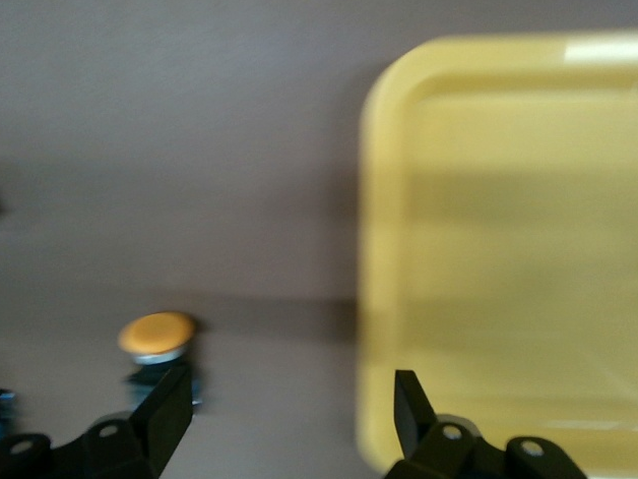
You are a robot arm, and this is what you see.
Operator: Please tell me the depth of pixel (483, 11) as seen from the camera. Round it.
Robot: 20 centimetres.
Operator: Need the farther of the table near (269, 392) and pixel (609, 232) from the camera.
Robot: The table near (269, 392).
Operator: Distance of pixel (2, 291) from the lens? Round it.
Robot: 28 centimetres.
